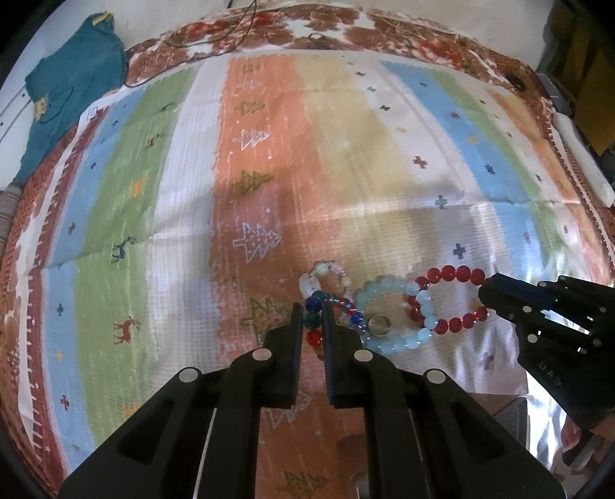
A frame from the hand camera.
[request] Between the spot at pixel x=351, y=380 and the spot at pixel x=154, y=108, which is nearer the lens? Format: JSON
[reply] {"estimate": "spot at pixel x=351, y=380"}
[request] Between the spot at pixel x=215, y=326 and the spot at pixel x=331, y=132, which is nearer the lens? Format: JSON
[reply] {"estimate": "spot at pixel x=215, y=326"}
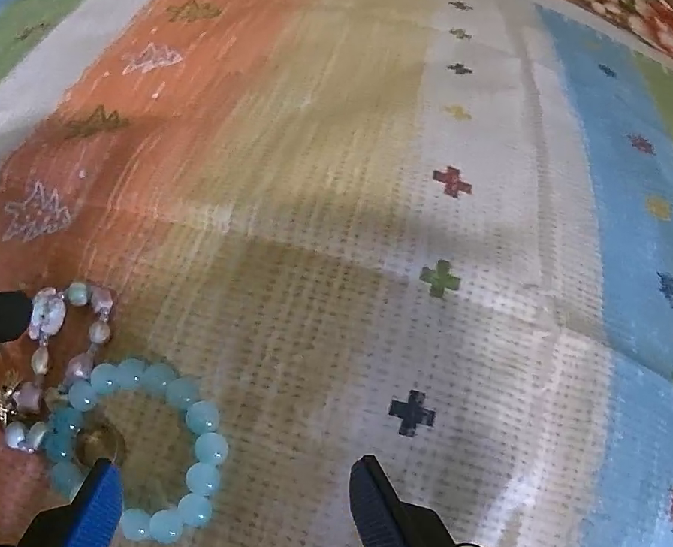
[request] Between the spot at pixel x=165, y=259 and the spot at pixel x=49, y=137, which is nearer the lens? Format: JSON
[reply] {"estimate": "spot at pixel x=165, y=259"}
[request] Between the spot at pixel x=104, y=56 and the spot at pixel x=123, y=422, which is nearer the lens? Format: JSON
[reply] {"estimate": "spot at pixel x=123, y=422"}
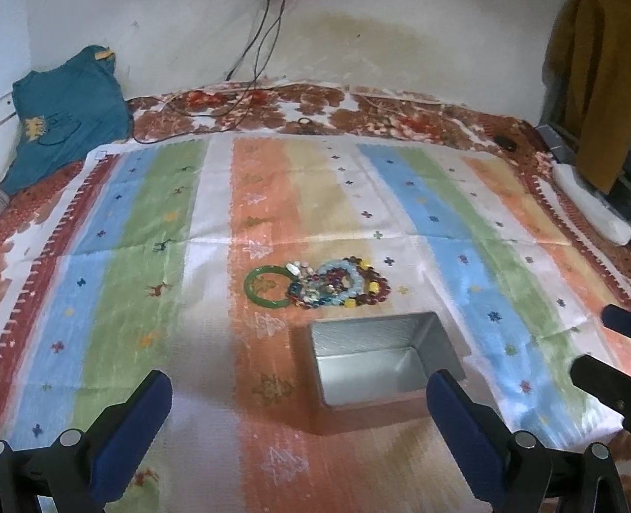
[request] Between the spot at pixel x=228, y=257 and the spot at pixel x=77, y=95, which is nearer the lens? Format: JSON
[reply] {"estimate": "spot at pixel x=228, y=257"}
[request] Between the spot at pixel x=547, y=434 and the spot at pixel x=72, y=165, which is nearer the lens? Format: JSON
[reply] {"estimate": "spot at pixel x=547, y=434"}
